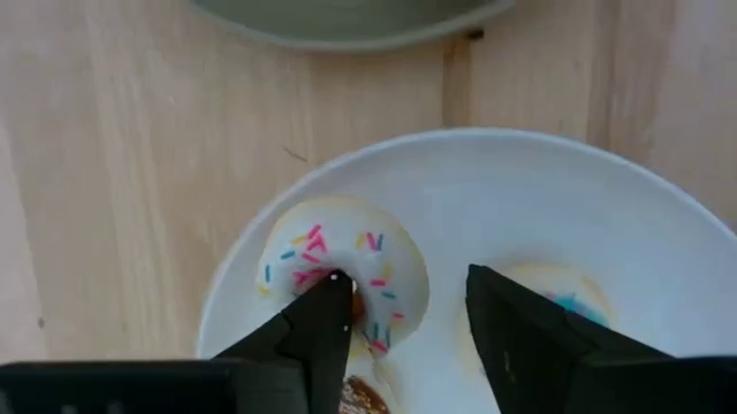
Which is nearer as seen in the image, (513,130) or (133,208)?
(513,130)

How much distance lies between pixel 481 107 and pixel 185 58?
11.5 centimetres

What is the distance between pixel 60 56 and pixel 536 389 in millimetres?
206

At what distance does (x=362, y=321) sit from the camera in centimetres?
10.5

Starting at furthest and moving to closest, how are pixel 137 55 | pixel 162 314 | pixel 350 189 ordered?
1. pixel 162 314
2. pixel 137 55
3. pixel 350 189

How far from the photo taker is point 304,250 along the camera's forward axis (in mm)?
103

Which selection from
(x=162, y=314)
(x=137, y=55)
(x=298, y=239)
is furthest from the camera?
(x=162, y=314)

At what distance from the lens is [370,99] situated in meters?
0.136

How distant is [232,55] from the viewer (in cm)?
14.1

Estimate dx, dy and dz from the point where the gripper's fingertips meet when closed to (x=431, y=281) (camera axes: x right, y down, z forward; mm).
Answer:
(12, 7, 26)

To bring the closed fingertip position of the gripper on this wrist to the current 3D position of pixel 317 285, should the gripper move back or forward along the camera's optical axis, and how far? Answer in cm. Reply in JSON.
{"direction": "back", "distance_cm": 1.9}

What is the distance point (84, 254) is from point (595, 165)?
214 millimetres

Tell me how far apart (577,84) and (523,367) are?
0.097 meters

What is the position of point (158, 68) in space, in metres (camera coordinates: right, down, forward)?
(-0.085, -0.057, 0.147)

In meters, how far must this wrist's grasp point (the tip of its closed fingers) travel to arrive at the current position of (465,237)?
0.032

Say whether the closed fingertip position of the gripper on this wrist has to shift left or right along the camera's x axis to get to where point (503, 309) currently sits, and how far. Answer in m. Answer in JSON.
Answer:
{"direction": "right", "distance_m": 0.018}

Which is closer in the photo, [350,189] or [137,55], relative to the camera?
[350,189]

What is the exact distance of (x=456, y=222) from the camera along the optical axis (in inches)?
5.09

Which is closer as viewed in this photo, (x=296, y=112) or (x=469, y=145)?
(x=469, y=145)

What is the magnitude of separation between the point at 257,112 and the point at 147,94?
0.158 ft

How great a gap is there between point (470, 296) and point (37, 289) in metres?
0.207

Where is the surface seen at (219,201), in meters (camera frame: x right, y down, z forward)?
(-0.063, -0.004, 0.154)

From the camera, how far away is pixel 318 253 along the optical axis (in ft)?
0.334

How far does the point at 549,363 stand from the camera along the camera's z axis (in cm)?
6.4

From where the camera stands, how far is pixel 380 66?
5.23 inches

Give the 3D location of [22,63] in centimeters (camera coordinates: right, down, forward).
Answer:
(-14.9, -6.3, 15.7)

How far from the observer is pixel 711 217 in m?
0.112
